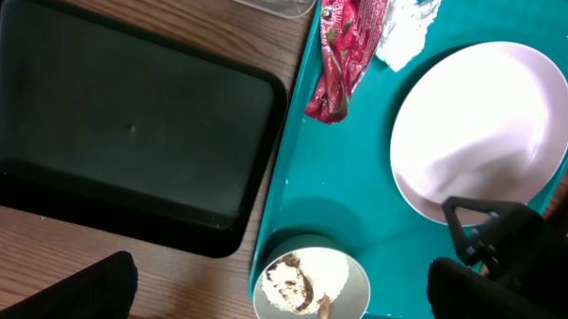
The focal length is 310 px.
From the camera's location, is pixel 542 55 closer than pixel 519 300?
No

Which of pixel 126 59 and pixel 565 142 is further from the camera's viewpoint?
pixel 565 142

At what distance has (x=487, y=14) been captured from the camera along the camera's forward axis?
0.944 ft

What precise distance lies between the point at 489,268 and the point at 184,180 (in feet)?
0.940

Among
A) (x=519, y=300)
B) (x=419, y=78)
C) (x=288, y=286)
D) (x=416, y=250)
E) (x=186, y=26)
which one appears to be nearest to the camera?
(x=519, y=300)

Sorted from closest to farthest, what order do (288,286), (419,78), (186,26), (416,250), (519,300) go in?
(519,300), (186,26), (419,78), (288,286), (416,250)

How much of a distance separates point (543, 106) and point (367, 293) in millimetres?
267

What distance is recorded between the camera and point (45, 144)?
0.973ft

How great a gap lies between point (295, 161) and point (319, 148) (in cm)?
2.9

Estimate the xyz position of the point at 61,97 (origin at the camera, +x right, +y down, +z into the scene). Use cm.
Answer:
(-20.9, -5.8, 28.5)

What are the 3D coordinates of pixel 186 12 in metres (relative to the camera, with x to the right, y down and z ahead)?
(-0.088, -0.131, 0.273)

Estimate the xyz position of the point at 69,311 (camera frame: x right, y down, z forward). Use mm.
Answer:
(-47, 34, 66)

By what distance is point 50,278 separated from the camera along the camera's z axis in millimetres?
342

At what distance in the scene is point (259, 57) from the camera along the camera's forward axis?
11.34 inches

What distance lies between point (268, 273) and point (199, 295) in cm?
10.0

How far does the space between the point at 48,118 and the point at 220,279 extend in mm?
246

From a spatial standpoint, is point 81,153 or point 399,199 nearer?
point 81,153

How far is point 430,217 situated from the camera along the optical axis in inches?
12.87

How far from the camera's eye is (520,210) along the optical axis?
0.797ft

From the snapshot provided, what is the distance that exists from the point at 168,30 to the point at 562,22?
375 mm

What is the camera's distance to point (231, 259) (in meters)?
0.351

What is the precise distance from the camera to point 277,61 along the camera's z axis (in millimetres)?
290

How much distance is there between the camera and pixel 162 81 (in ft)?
0.940
